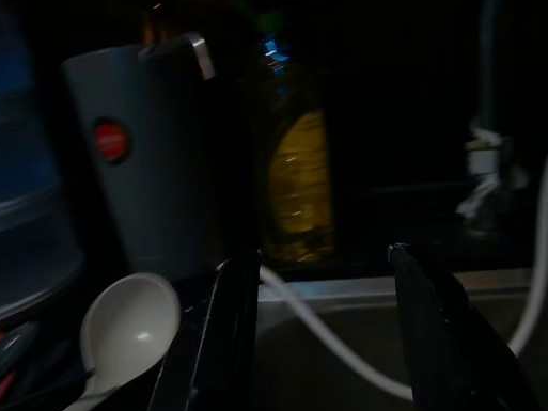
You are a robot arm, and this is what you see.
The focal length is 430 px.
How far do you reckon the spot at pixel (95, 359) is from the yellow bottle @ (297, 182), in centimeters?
About 24.9cm.

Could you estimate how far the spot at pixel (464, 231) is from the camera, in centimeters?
About 45.7cm.

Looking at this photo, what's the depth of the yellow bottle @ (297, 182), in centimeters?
About 45.7cm.

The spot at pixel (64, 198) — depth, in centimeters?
About 47.6cm.

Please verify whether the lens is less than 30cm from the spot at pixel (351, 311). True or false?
False.

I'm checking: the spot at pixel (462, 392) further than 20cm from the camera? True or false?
False.

